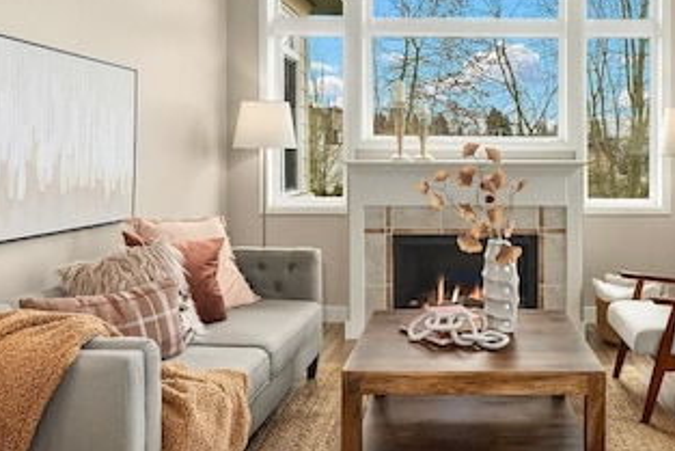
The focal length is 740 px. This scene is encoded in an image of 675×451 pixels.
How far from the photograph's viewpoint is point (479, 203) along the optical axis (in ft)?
16.2

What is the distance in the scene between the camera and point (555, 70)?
5263 mm

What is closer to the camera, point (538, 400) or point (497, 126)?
point (538, 400)

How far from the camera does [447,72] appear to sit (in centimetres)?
541

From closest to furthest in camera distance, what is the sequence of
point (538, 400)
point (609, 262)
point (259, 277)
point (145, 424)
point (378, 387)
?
point (145, 424) → point (378, 387) → point (538, 400) → point (259, 277) → point (609, 262)

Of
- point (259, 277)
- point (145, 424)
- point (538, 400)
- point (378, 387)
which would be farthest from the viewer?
point (259, 277)

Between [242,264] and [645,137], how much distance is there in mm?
3059

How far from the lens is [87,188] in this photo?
3642 mm

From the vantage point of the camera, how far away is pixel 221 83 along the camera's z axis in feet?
18.0

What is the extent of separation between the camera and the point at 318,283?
13.7ft

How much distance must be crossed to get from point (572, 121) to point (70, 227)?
341 centimetres

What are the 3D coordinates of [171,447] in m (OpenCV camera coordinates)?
(-0.46, 0.63, 2.25)

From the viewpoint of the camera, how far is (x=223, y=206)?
5.60 m

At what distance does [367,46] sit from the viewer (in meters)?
5.48

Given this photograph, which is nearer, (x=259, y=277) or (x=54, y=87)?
(x=54, y=87)

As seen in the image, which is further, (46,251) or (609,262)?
(609,262)

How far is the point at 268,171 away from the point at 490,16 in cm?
199

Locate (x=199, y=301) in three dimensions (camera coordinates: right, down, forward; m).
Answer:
(-0.61, 0.34, 3.60)

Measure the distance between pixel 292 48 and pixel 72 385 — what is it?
13.2ft

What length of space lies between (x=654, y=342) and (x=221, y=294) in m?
2.06

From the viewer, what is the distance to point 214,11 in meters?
5.31

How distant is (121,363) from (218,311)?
1588mm

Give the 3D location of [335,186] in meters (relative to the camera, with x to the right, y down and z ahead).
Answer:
(0.00, -0.29, 5.65)
